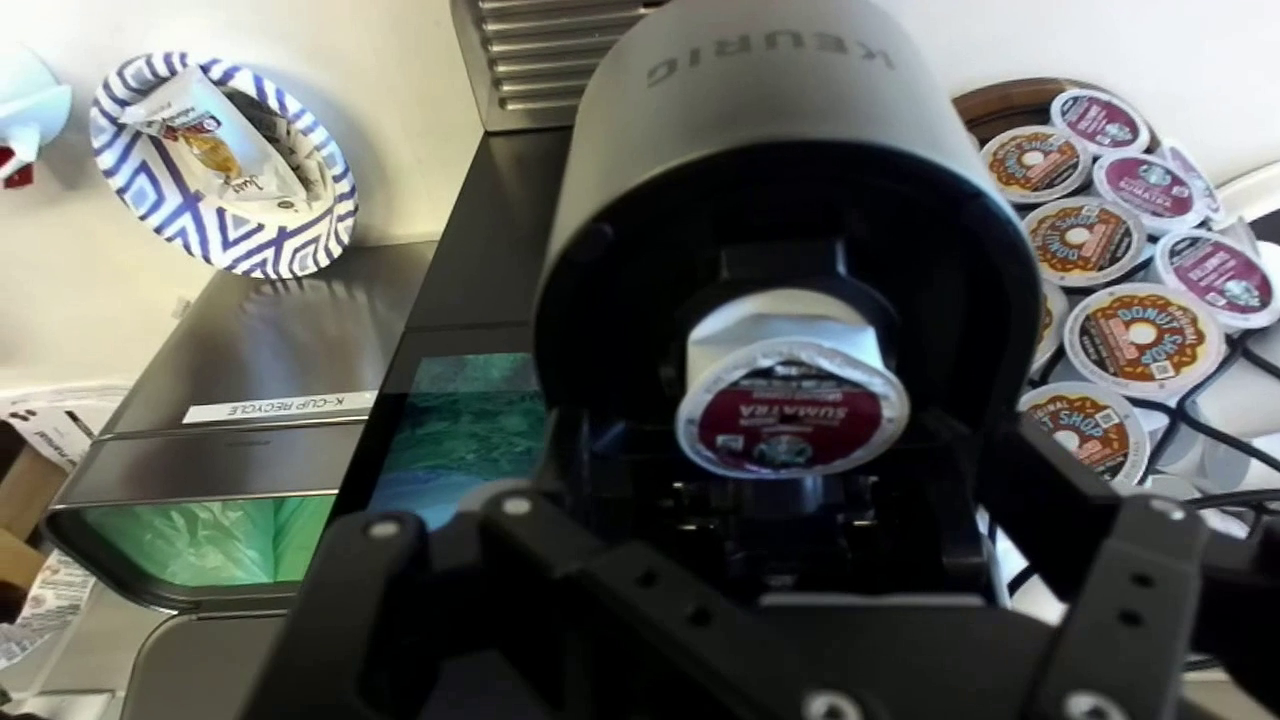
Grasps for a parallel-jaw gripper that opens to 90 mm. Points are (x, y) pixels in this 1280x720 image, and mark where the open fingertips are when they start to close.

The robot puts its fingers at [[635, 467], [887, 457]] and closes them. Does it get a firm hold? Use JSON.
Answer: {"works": false, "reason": "misses"}

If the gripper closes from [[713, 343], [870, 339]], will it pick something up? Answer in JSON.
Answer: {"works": false, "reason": "too_narrow"}

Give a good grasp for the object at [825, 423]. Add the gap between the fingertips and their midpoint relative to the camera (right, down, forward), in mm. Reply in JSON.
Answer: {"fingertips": [[628, 382], [945, 319]], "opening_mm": 75, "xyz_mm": [32, -2, 174]}

